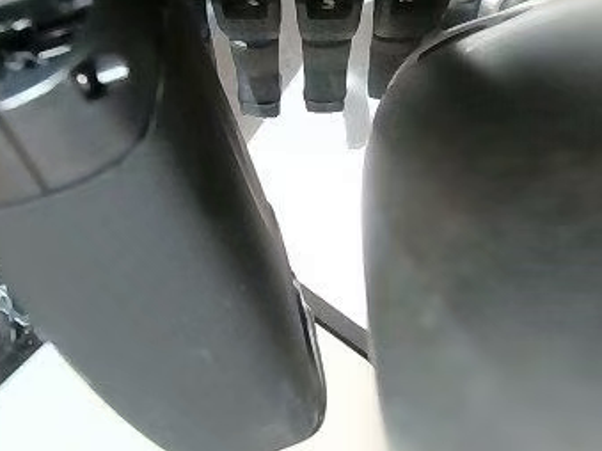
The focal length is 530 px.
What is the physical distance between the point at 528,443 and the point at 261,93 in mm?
97

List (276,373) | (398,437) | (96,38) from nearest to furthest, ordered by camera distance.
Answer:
1. (96,38)
2. (276,373)
3. (398,437)

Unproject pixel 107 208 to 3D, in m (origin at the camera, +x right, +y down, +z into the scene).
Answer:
(-0.019, -0.002, 0.051)

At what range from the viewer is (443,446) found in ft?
0.321

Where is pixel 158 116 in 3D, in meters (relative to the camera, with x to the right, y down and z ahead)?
(-0.013, -0.010, 0.049)

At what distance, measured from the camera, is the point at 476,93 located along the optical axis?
0.135 metres

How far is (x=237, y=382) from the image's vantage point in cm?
7.3

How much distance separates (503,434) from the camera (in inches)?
3.53

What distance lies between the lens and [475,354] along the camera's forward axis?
98 millimetres

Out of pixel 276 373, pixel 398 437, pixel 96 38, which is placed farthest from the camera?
pixel 398 437

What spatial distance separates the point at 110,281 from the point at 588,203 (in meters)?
0.092

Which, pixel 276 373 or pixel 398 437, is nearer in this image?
pixel 276 373

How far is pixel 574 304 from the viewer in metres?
0.094

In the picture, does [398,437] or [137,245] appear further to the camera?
[398,437]

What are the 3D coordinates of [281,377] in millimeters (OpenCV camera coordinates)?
(-3, 22, 76)

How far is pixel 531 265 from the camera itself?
10.3 cm

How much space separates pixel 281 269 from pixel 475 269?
0.170ft

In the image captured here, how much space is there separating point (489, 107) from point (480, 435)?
7.7 centimetres

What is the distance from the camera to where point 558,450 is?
0.275 ft

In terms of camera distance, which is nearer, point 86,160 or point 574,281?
point 86,160

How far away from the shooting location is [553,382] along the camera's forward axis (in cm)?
8.8
